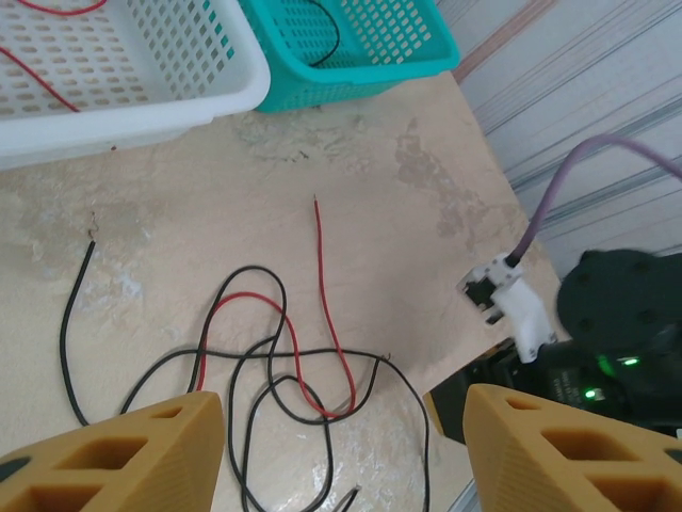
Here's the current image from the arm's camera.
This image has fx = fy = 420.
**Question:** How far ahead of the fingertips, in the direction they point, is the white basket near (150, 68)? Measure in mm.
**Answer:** 316 millimeters

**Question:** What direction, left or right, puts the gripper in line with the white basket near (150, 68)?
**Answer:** Left

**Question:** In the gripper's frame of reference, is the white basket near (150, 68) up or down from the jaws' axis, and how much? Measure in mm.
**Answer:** 59 millimeters up

